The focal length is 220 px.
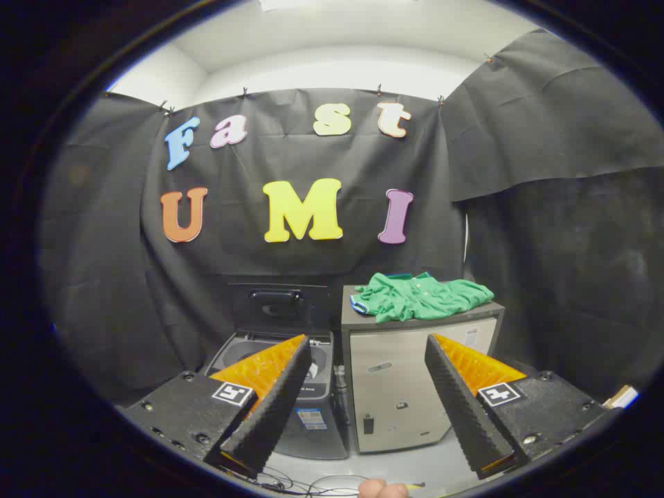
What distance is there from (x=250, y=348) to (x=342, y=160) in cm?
98.3

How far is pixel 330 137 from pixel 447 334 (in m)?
1.06

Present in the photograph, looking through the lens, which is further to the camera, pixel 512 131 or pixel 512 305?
pixel 512 305

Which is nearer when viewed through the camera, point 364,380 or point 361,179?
point 364,380

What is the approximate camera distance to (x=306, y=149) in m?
0.98

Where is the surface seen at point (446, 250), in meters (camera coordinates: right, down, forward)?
(0.548, 0.005, 0.975)

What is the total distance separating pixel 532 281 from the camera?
0.56 meters

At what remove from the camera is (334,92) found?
0.96 meters

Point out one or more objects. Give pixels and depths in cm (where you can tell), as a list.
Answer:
- black cloth wall (96,277)
- pale cabinet (401,386): 41.3 cm
- washing machine (310,408): 41.1 cm

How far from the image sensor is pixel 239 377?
8.7 cm

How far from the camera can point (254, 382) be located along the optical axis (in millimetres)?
85

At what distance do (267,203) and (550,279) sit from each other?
1228mm

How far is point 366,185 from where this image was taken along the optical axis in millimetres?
986

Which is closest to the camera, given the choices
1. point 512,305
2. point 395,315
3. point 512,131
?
point 395,315

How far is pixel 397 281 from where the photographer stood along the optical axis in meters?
0.56

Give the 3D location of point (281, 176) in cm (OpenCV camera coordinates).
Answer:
(-25.2, -39.1, 98.8)

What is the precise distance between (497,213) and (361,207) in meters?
0.61

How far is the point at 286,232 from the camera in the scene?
100.3 centimetres
